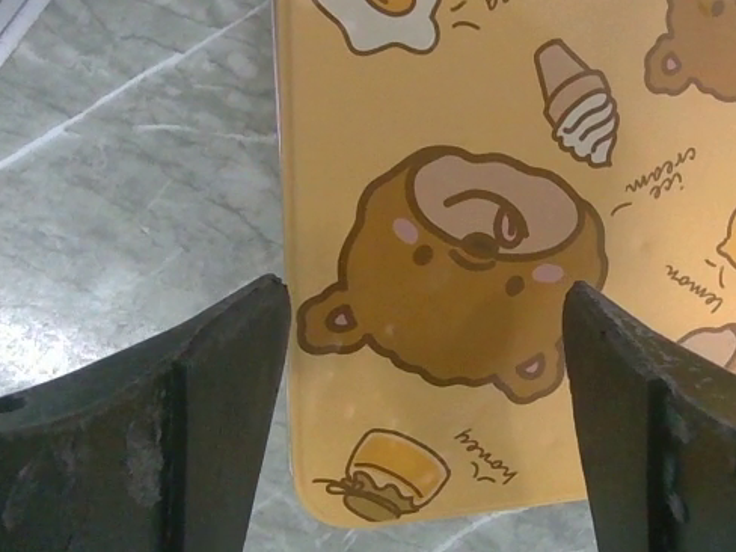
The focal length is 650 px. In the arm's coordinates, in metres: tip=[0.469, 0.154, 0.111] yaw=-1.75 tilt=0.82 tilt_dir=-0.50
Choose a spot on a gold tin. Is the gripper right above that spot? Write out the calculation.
Gold tin: pixel (573, 58)
Spot straight below the gripper: (393, 263)
Offset right in the picture ≈ 0.049 m
Offset up in the picture ≈ 0.057 m
Picture right, in the arm's axes = (cos(yaw), sin(yaw)) = (cos(-1.75), sin(-1.75)) = (-0.178, -0.984)
Picture up, in the arm's axes = (-sin(yaw), cos(yaw)) = (0.984, -0.178)
Move = offset right × picture right + offset up × picture up = 0.049 × (-0.178, -0.984) + 0.057 × (0.984, -0.178) = (0.047, -0.058) m
Goal = tip + move = (0.469, 0.154) + (0.047, -0.058) = (0.516, 0.096) m
Distance to move = √(0.047² + (-0.058)²) = 0.075 m
Lined up (within 0.02 m)? 0.075 ≥ 0.02, so no
